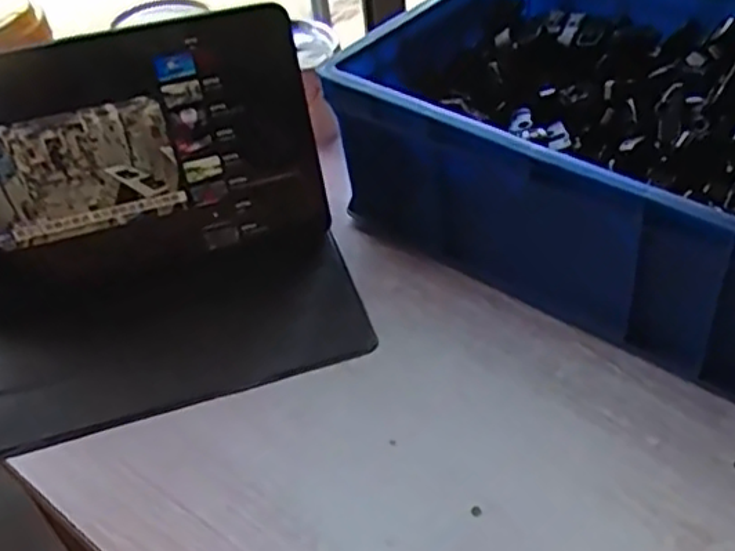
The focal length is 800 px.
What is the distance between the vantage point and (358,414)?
0.485 m

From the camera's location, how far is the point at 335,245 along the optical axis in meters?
0.605

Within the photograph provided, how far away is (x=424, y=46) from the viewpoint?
607mm

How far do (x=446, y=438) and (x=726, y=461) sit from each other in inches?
6.20

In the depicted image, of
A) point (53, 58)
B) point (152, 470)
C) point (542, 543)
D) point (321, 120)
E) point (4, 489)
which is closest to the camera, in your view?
point (542, 543)

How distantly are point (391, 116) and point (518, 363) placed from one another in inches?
7.13

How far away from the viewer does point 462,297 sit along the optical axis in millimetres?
553

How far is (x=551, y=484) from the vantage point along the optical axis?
441mm

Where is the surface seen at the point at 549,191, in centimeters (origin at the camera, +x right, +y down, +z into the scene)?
(10.7, -5.0, 46.8)

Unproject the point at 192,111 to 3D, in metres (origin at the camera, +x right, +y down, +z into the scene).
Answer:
(-0.117, -0.111, 0.555)

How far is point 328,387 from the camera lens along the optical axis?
1.657ft

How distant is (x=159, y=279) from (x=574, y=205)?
11.87 inches

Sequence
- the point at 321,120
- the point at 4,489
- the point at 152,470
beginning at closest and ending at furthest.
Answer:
the point at 152,470 → the point at 321,120 → the point at 4,489

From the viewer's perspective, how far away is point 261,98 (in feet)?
1.849

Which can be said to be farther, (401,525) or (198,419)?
(198,419)

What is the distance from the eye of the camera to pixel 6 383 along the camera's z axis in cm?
52.9

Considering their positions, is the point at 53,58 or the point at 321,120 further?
the point at 321,120

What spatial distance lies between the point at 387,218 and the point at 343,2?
0.672m

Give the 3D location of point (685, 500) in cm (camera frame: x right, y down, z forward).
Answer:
(17.3, 12.2, 42.3)

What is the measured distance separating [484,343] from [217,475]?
18.2 centimetres

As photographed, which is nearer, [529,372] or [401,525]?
[401,525]

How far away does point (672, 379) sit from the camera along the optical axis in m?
0.471

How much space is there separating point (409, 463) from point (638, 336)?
0.160 meters
